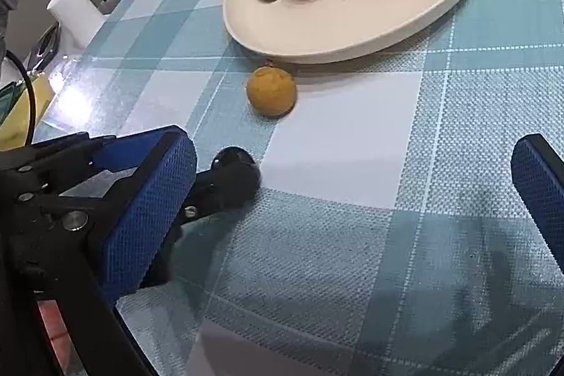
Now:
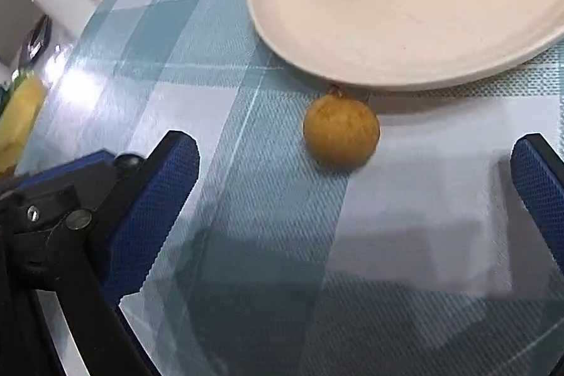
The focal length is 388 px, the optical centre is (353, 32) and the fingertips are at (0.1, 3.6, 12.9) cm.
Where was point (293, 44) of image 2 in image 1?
[254, 39]
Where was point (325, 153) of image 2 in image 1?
[258, 102]
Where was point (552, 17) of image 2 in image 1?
[425, 18]
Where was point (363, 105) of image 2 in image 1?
[283, 71]
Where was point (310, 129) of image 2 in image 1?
[249, 86]
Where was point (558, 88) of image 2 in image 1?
[422, 67]
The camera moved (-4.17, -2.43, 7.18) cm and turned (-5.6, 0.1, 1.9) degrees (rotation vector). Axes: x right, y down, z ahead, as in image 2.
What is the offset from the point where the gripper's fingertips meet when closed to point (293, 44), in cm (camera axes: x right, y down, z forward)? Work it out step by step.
Same point in image 1: (254, 39)
Lens distortion: too large to triangulate
Depth by eye: about 17.6 cm
Right of the camera = (x - centre x) * depth / focal length = (293 - 353) * 17.6 / 388 = -2.7 cm
Down from the camera = (y - centre y) * depth / focal length = (44 - 32) * 17.6 / 388 = 0.5 cm
Offset = (right, down, depth) - fingertips = (-2.7, 0.5, 17.6) - (0.1, 3.6, 12.9) = (-2.8, -3.1, 4.7) cm
Between the fingers? no
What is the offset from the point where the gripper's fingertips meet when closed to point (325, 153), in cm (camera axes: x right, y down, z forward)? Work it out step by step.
Same point in image 1: (258, 102)
Lens distortion: small
Corrected for the turn = (258, 102) rotated by (5.6, -0.1, -1.9) degrees = (260, 66)
Shift in y = 66 - 153 = -87 px
Pixels from centre = 66 - 32 = 34 px
Depth = (focal length * move down - pixels from centre * move ahead) / shift = (388 * (-2.43) - 34 * 7.18) / (-87) = (-942.84 - 244.12) / (-87) = -1186.96 / (-87) = 13.6 cm
Right of the camera = (x - centre x) * depth / focal length = (325 - 353) * 13.6 / 388 = -1.0 cm
Down from the camera = (y - centre y) * depth / focal length = (153 - 32) * 13.6 / 388 = 4.2 cm
Offset = (right, down, depth) - fingertips = (-1.0, 4.2, 13.6) - (0.1, 3.6, 12.9) = (-1.1, 0.6, 0.7) cm
Between the fingers? maybe
